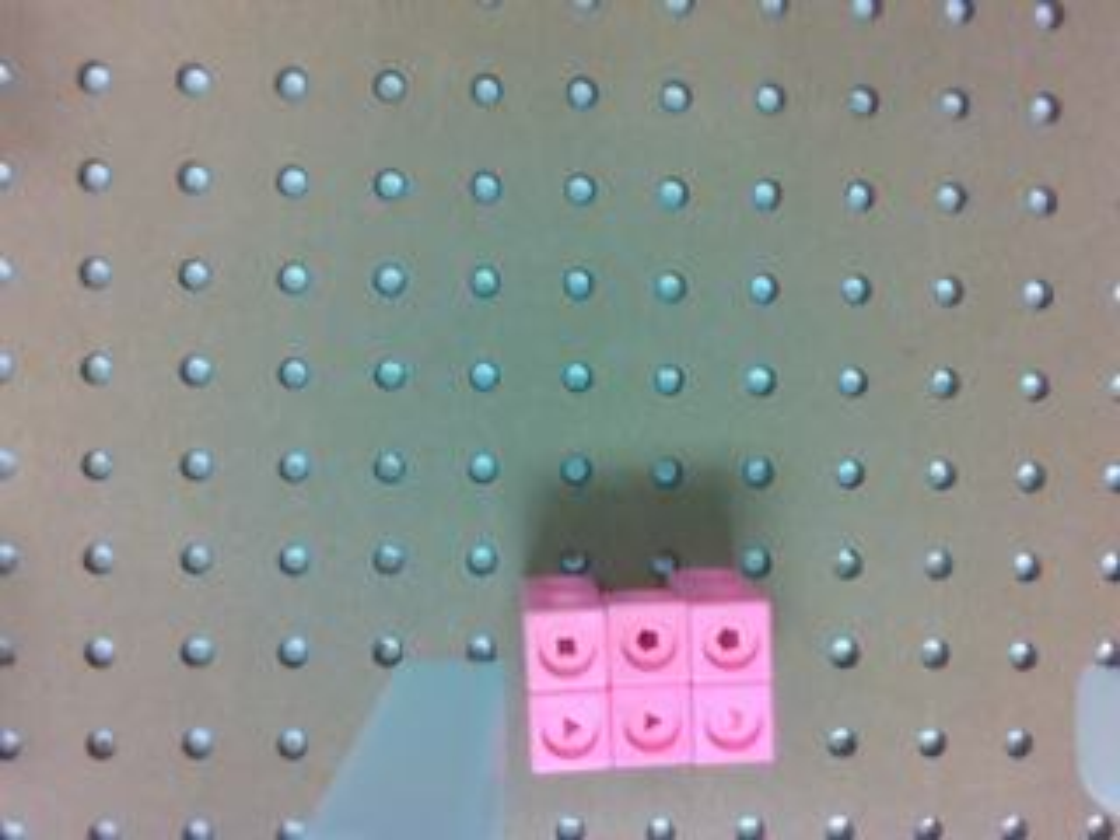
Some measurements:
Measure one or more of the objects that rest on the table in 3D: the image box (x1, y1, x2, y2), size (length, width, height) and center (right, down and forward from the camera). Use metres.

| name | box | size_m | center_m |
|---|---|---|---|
| pink plastic block | [522, 574, 609, 693] | [0.021, 0.019, 0.043] | [0.000, 0.052, 0.275] |
| pink plastic block | [668, 567, 774, 686] | [0.021, 0.019, 0.043] | [0.039, 0.051, 0.277] |

